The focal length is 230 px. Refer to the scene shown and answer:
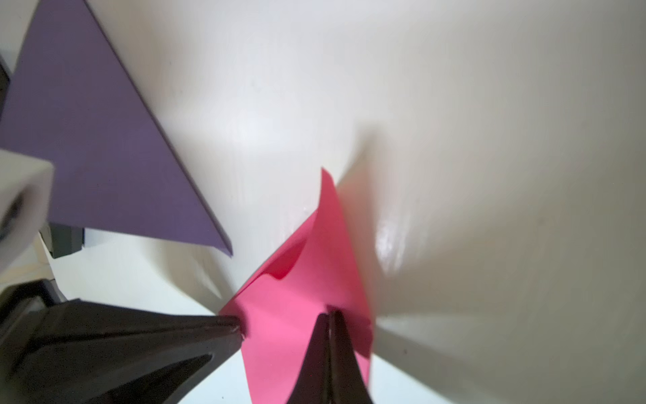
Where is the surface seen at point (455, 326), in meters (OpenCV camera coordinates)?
(0.040, 0.037, 0.071)

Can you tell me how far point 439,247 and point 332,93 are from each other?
0.175ft

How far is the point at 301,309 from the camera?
97 mm

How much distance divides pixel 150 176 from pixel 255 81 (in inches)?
3.16

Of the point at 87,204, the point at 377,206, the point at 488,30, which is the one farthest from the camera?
the point at 87,204

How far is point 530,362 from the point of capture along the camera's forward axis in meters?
0.06

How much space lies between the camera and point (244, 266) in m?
0.11

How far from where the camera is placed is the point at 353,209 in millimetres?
77

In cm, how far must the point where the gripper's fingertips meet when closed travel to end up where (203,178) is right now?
8.6

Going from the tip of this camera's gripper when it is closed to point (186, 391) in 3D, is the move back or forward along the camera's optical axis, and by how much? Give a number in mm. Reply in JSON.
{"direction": "forward", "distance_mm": 29}

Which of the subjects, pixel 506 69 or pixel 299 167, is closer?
pixel 506 69

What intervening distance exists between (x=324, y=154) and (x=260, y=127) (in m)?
0.03

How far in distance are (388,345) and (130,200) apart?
0.13m

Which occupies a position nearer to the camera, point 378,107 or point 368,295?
point 378,107

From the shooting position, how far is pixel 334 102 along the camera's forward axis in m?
0.07

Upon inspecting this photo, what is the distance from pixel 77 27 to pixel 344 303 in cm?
19.4

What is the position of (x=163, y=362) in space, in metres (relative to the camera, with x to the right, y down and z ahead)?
(-0.075, 0.070, 0.104)

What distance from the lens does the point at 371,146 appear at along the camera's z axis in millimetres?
67

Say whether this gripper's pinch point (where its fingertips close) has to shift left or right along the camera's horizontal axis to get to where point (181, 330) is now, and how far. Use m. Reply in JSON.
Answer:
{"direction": "left", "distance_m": 0.073}

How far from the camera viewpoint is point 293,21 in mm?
68

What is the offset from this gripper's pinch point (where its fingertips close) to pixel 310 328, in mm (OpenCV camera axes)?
(-8, 2, 3)

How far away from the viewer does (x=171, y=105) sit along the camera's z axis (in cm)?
10.5

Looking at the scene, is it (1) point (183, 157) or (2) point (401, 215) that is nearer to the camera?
(2) point (401, 215)

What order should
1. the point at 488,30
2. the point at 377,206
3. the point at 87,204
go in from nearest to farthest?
1. the point at 488,30
2. the point at 377,206
3. the point at 87,204

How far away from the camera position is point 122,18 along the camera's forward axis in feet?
0.35

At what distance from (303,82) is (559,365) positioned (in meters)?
0.10

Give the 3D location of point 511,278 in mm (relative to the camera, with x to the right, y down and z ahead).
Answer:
(49, 20, 60)
